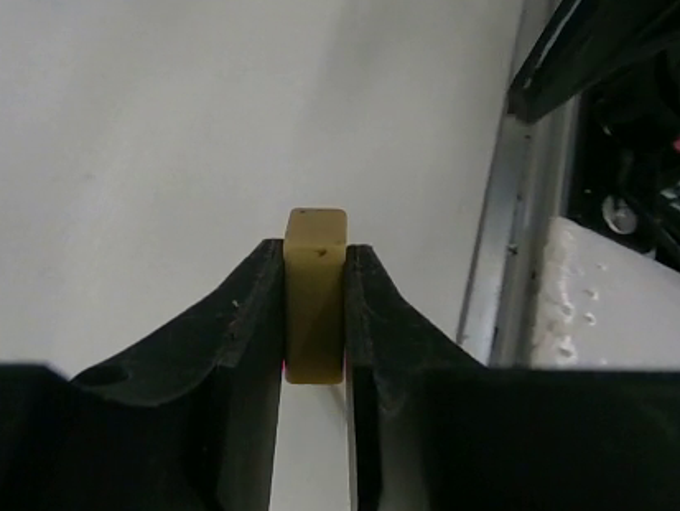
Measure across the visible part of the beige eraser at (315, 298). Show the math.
Physical span ≈ 3.8 cm
Opposite edges: (315, 208), (315, 384)
Span in pixels = 384 − 208 = 176 px
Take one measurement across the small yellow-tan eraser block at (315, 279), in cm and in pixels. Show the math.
Physical span ≈ 3.8 cm
Opposite edges: (315, 208), (315, 383)
Span in pixels = 383 − 208 = 175 px
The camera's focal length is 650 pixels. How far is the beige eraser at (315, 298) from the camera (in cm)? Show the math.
Distance from the camera = focal length × physical span / span in pixels = 650 × 3.8 / 176 = 14.0 cm
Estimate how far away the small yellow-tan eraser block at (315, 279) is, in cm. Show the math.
Distance from the camera = focal length × physical span / span in pixels = 650 × 3.8 / 175 = 14.1 cm
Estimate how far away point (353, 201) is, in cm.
37.7
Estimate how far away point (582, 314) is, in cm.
41.1
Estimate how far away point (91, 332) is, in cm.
30.0
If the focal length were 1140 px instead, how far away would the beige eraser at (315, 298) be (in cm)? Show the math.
Distance from the camera = focal length × physical span / span in pixels = 1140 × 3.8 / 176 = 24.6 cm
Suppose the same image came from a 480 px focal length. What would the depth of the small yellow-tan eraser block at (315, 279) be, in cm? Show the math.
Distance from the camera = focal length × physical span / span in pixels = 480 × 3.8 / 175 = 10.4 cm
